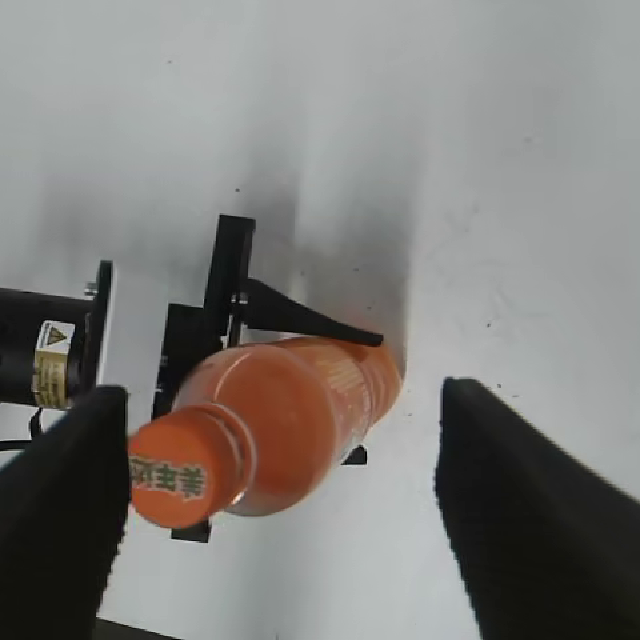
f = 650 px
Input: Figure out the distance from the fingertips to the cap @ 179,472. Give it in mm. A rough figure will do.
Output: 56 mm.
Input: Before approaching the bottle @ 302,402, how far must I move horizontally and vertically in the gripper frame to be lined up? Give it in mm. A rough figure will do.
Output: Right by 7 mm, down by 44 mm.
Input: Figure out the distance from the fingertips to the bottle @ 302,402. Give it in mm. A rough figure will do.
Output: 89 mm.
